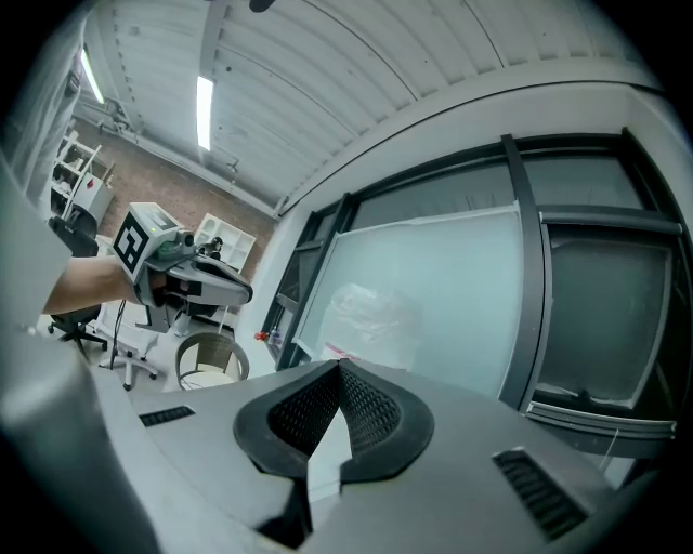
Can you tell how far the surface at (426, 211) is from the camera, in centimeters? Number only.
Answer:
113.3
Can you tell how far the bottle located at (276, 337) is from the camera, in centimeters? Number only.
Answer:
210.6
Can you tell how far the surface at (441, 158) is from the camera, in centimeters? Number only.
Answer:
101.0
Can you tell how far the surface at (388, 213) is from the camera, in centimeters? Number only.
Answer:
145.1
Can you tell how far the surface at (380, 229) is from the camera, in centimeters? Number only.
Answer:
132.5
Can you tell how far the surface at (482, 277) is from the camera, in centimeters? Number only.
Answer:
65.3
